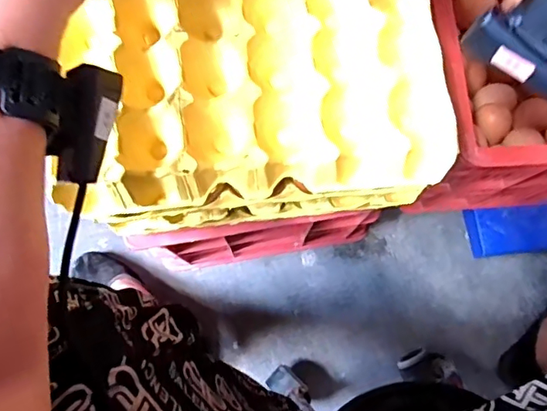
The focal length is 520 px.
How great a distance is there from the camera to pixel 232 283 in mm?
802

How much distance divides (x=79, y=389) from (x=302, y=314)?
1.745 feet

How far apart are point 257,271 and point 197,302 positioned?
0.10 m

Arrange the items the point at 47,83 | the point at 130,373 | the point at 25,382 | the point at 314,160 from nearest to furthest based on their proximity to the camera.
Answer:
1. the point at 25,382
2. the point at 47,83
3. the point at 130,373
4. the point at 314,160

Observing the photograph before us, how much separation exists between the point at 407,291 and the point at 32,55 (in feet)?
2.21

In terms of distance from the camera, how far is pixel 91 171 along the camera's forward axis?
298 mm

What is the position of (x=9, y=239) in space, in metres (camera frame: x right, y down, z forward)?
(-0.117, 0.015, 0.230)

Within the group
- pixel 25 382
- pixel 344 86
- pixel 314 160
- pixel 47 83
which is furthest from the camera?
pixel 344 86

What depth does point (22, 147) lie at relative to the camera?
0.24 m

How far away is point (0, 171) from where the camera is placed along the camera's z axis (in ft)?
0.76

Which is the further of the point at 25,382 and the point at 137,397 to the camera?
the point at 137,397

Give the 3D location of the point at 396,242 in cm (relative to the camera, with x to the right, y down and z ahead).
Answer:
(19.2, 5.7, 81.2)

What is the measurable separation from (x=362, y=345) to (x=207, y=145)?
19.68 inches

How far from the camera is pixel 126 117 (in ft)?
1.25

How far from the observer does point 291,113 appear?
40.1 cm

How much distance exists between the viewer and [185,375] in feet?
1.24

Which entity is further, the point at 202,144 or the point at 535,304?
the point at 535,304

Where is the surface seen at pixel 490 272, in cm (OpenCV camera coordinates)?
(33.5, 10.1, 80.6)

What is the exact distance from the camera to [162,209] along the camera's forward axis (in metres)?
0.40

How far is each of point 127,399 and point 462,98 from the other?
1.227 ft

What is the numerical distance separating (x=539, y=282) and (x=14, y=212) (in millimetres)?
787

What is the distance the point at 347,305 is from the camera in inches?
31.36

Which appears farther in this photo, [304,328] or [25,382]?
[304,328]
